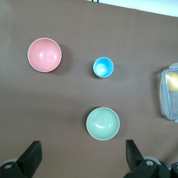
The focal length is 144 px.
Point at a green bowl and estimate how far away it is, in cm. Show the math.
Pixel: (103, 123)
Edge pixels: (86, 123), (119, 123)
Span in pixels = 119 - 86 = 33 px
Real span ~ 14.3 cm
Depth = focal length * real span / span in pixels = 144 * 14.3 / 33 = 62.4 cm
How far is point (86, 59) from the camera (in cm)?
62.3
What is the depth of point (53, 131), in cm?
63.0
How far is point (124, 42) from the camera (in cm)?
62.1
